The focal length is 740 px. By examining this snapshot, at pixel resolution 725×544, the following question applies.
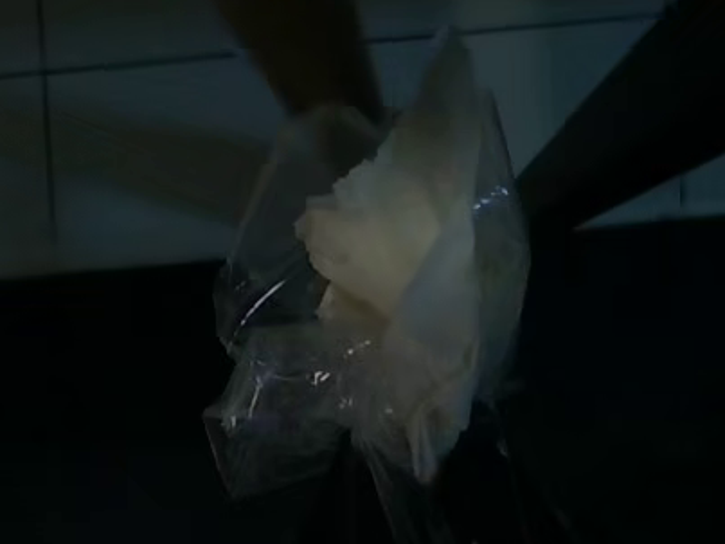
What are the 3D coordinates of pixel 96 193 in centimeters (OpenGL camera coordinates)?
(-23.4, 6.9, -64.0)

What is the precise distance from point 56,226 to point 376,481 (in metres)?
0.62

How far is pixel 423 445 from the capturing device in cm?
8.3

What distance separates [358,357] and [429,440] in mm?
16

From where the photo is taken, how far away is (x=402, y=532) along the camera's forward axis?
3.02 inches

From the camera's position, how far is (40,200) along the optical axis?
63.8 cm

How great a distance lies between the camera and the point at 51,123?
25.39 inches

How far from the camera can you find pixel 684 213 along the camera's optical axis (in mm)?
680

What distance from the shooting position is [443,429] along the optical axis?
0.280 ft

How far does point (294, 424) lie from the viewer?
0.328 ft

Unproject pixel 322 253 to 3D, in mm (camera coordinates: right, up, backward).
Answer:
(-5, 3, -99)

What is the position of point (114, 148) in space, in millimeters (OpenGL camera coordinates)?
(-218, 108, -643)

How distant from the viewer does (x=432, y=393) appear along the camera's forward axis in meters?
0.09

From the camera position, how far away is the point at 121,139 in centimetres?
64.3
